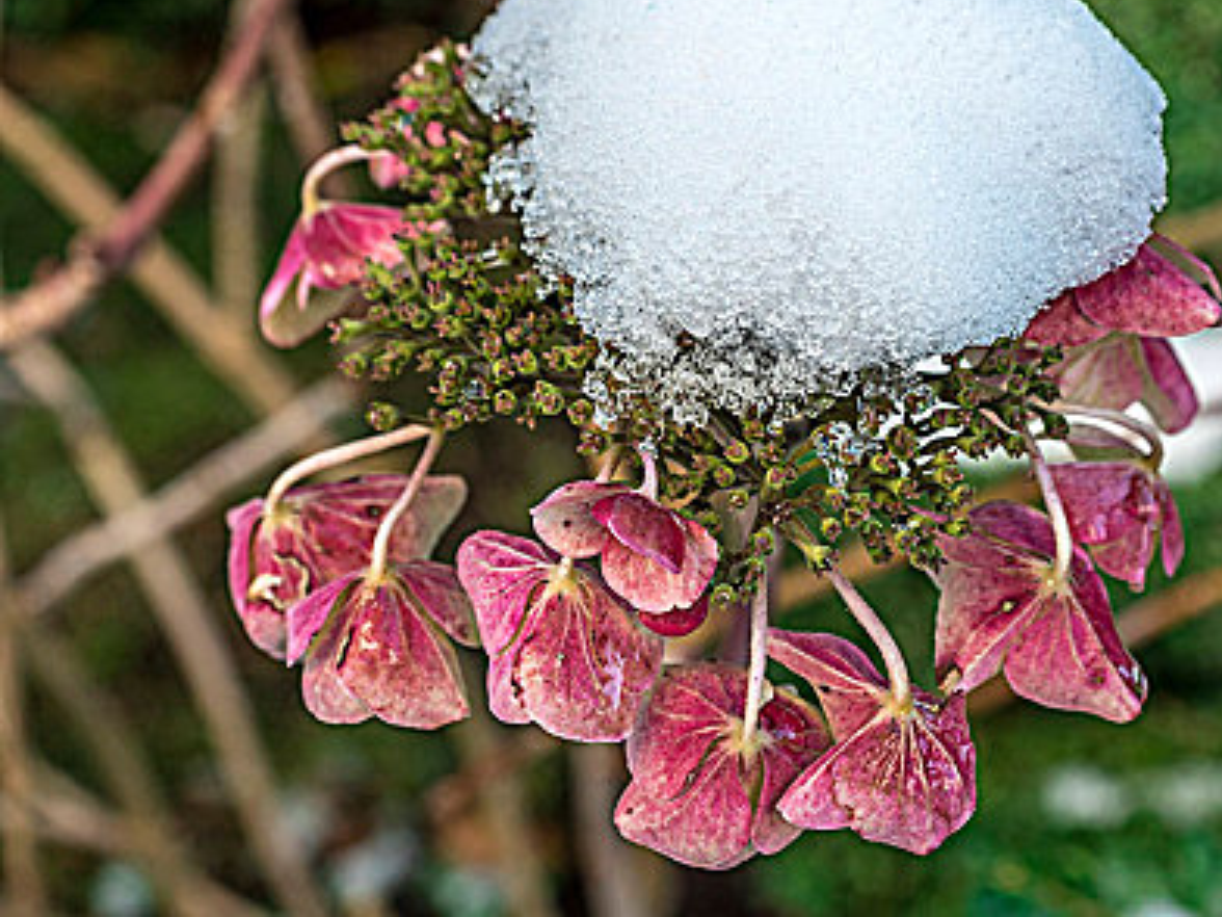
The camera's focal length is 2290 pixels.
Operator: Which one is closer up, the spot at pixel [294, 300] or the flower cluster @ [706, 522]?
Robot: the flower cluster @ [706, 522]
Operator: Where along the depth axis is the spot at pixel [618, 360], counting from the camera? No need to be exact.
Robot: 0.26 meters
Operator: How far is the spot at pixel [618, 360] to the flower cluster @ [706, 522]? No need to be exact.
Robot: 0.02 meters
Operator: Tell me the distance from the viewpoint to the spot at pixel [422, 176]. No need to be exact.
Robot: 0.28 meters
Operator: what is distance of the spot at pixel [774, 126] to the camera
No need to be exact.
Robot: 0.26 meters
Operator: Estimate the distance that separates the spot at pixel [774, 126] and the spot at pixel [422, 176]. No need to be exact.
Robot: 0.05 meters
